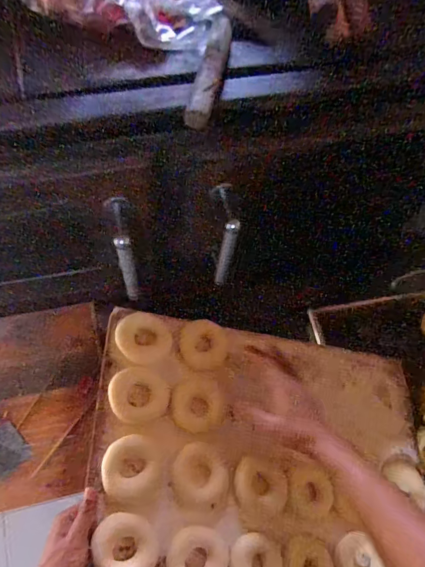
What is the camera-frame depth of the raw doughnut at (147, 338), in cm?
63.8
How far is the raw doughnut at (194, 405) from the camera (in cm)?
62.2
